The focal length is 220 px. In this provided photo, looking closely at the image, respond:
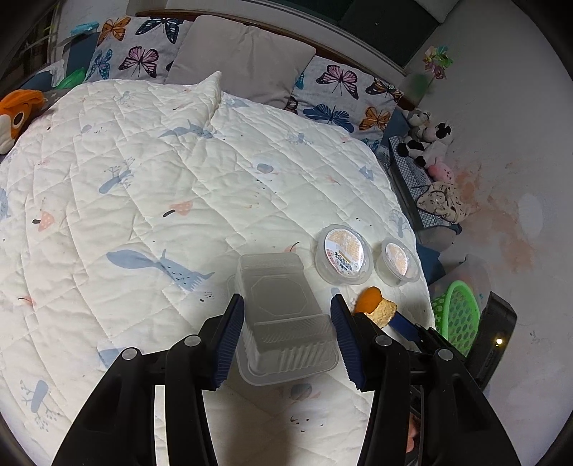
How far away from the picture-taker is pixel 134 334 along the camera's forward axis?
135 mm

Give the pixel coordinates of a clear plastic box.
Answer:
[282,315]

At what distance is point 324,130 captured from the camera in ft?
1.415

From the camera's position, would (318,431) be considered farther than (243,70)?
No

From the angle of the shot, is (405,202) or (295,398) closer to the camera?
(295,398)

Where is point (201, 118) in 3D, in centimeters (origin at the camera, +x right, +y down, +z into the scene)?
(-12.5, -18.6, 27.2)

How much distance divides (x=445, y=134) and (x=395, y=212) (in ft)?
3.341

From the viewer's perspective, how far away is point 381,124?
3.238 ft

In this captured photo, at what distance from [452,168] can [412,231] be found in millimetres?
1037

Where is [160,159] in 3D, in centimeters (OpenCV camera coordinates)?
(-14.7, -10.0, 21.7)

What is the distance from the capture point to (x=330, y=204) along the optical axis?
0.303 metres

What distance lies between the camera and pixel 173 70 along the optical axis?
0.654 metres

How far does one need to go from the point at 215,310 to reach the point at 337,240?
138mm

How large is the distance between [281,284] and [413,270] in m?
0.231

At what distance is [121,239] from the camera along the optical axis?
166mm

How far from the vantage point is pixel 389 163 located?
3.953ft

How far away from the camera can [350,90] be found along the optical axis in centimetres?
83.2

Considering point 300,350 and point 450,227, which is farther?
point 450,227
